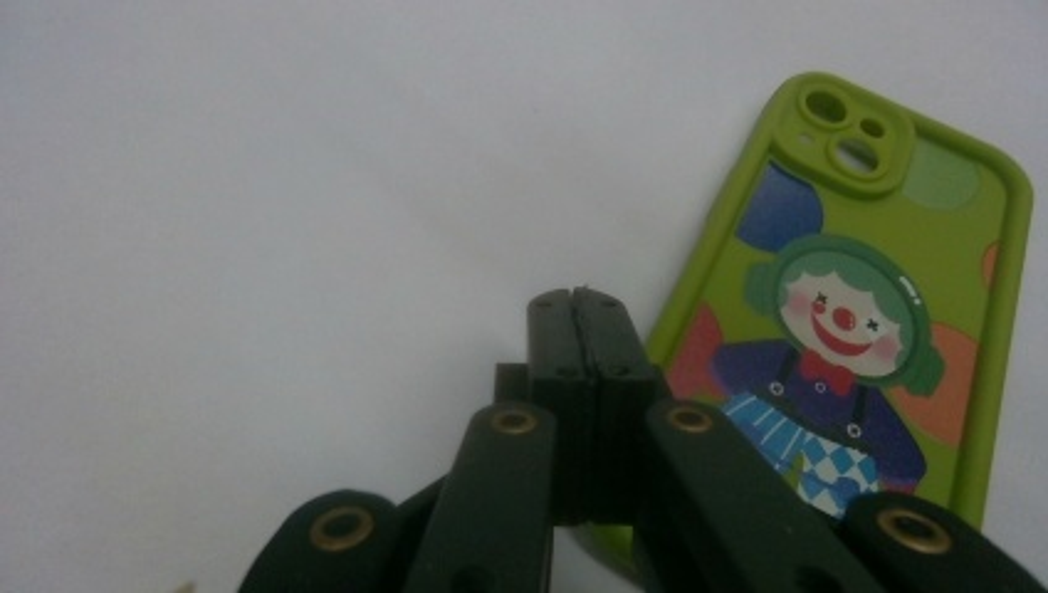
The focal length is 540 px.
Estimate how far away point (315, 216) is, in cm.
14.4
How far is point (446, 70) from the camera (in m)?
0.17
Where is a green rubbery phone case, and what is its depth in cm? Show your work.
Location: (834, 324)
Edge pixels: (703, 231), (1002, 374)
Size in the image = sqrt((1002 - 703)^2 + (374 - 231)^2) = 331 px
True size ≈ 7.7 cm
Depth = focal length * true size / size in the image = 540 * 7.7 / 331 = 12.6 cm
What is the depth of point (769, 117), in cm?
15.6
